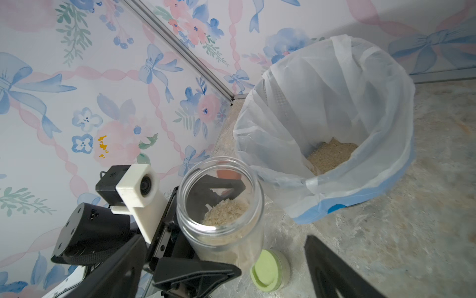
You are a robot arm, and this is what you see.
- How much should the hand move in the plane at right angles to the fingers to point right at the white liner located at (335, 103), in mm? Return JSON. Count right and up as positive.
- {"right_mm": 208, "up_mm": 17}
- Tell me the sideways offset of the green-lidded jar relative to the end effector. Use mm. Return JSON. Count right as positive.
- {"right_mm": 93}
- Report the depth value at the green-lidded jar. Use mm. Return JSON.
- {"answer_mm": 393}
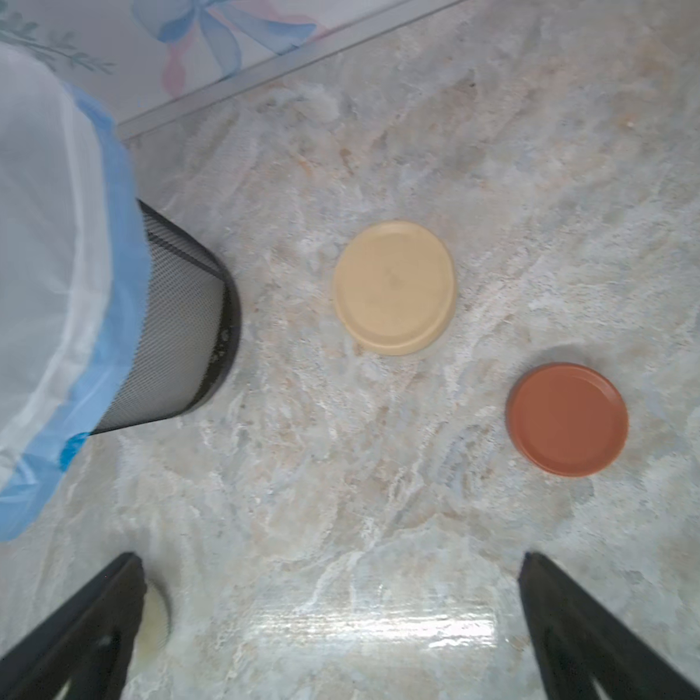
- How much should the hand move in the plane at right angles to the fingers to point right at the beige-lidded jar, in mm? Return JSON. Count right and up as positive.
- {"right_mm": 36, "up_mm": 7}
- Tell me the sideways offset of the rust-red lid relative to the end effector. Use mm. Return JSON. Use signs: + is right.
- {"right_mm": 177}
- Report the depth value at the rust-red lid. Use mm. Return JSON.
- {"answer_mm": 307}
